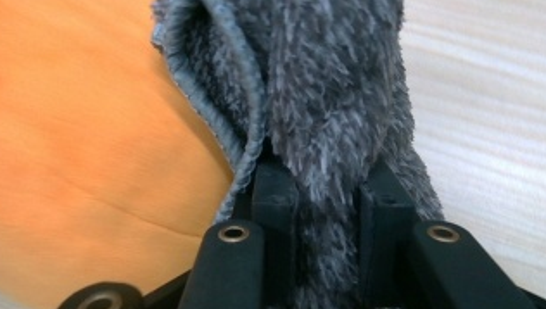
From this vantage point, how far off is the grey fuzzy cloth at <325, 73>?
Answer:
It's about 7.9 cm away.
How much farther off is the spot at <531, 266> than the spot at <206, 259>?
Answer:
I'd say 9.3 cm.
how far away is the spot at <360, 59> from the camera in this shot
Answer:
The spot at <360, 59> sits about 7.9 cm away.
I want to know how far the spot at <260, 109> is from the camera.
Answer:
Depth: 8.7 cm.
How much distance separates the camera from the spot at <360, 35>?
Answer:
Its depth is about 7.7 cm.
